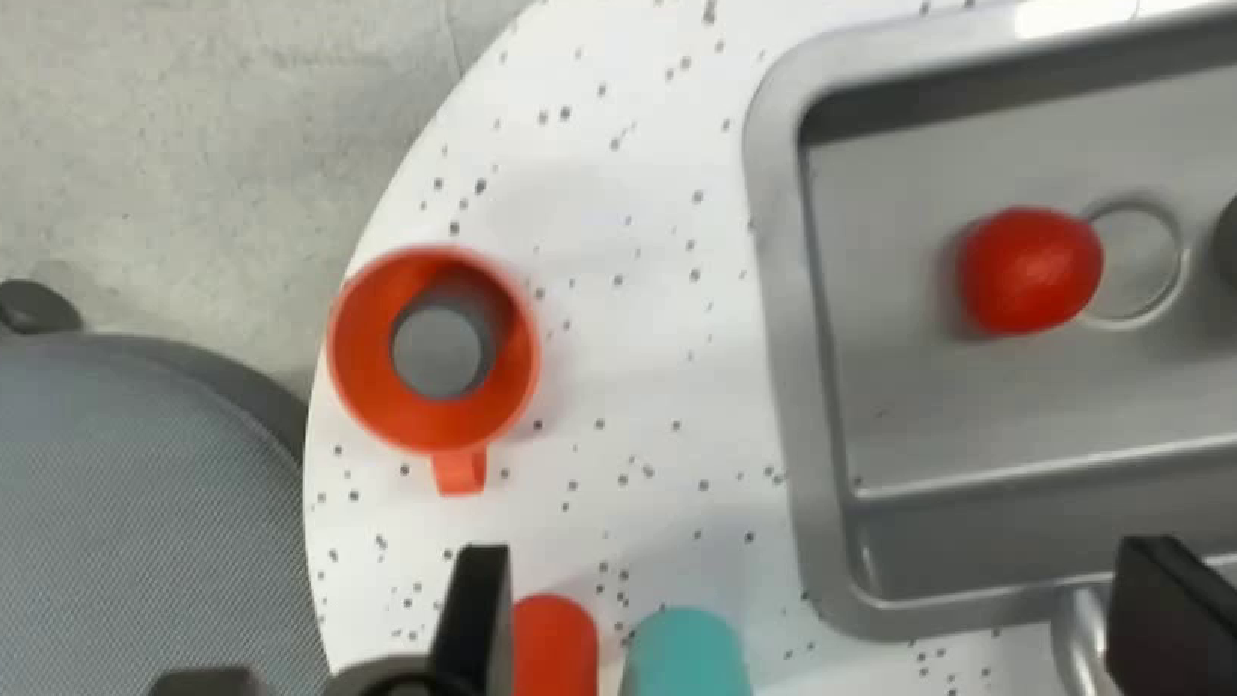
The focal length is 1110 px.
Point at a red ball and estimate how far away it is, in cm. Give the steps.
Location: (1031, 272)
Endpoints: (1028, 207), (1028, 334)
Span in pixels = 334 − 207 = 127 px
True span ≈ 4.0 cm
Distance = focal length × true span / span in pixels = 1110 × 4.0 / 127 = 35.0 cm
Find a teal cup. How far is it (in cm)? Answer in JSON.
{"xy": [691, 672], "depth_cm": 31.1}
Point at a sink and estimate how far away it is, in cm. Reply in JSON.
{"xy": [788, 289], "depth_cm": 31.3}
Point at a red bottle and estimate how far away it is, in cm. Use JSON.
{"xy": [554, 665], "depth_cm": 32.3}
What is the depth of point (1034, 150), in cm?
35.9
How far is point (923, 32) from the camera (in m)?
0.290
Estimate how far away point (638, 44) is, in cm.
29.8
